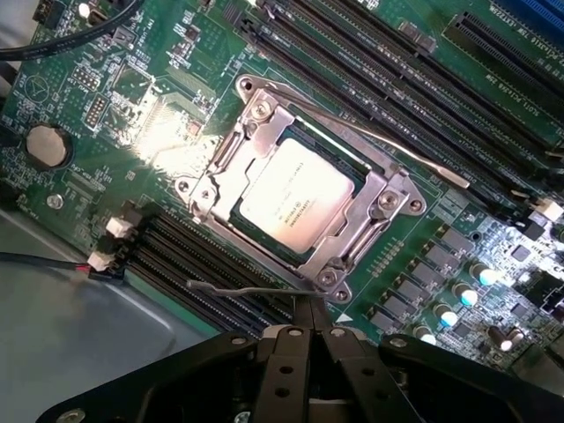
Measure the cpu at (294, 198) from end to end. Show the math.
Real size: about 4.2 cm
Edges: (268, 234), (324, 159)
Size in the image = sqrt((324 - 268)^2 + (234 - 159)^2) = 94 px
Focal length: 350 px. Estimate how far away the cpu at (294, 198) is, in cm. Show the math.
Depth = focal length * real size / size in the image = 350 * 4.2 / 94 = 15.6 cm
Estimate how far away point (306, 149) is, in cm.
15.0
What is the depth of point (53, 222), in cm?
17.9
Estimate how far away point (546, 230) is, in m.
0.155
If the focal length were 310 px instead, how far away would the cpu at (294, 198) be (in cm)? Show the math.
Depth = focal length * real size / size in the image = 310 * 4.2 / 94 = 13.9 cm
